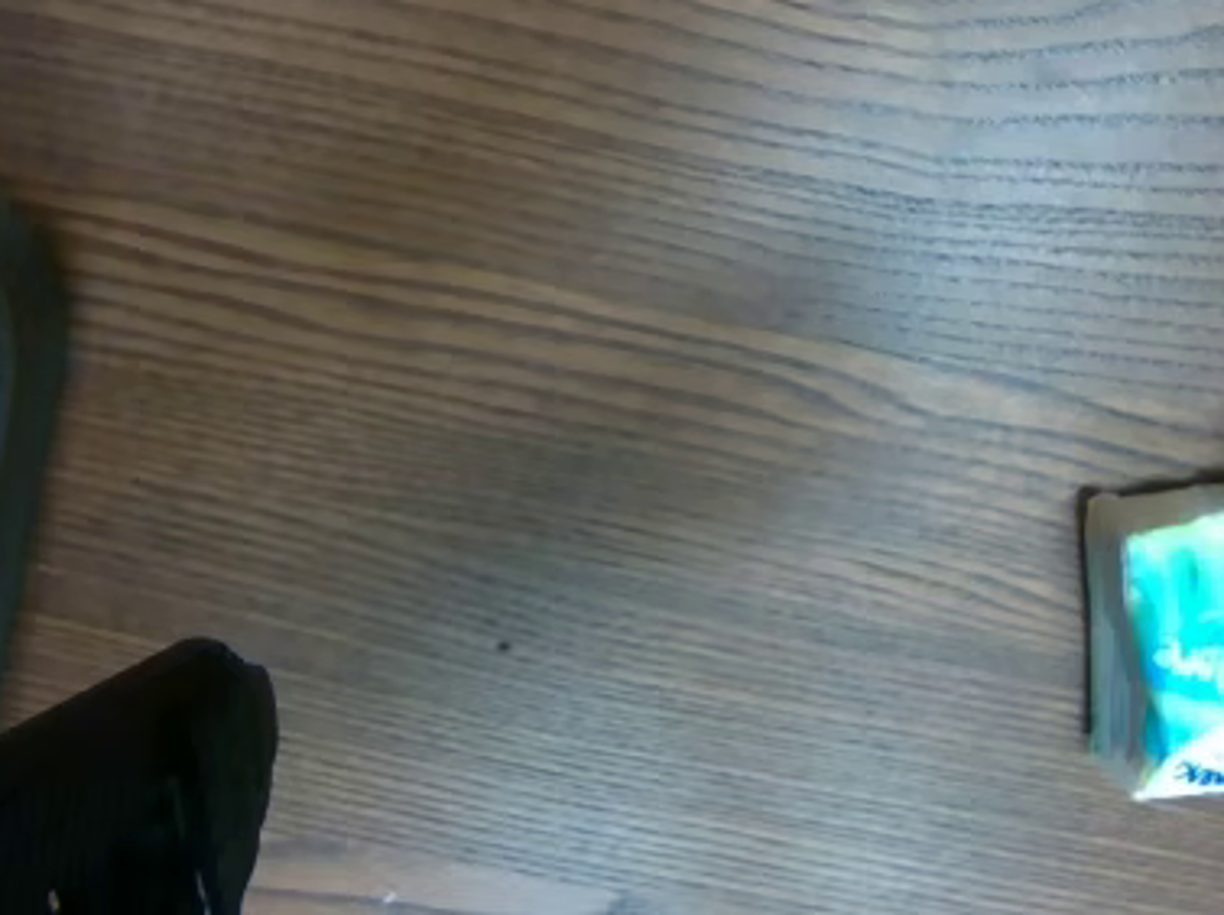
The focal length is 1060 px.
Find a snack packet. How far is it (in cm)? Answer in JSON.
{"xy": [1199, 553], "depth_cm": 25.1}
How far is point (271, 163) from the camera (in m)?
0.26
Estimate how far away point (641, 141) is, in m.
0.26
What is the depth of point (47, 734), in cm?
7.2
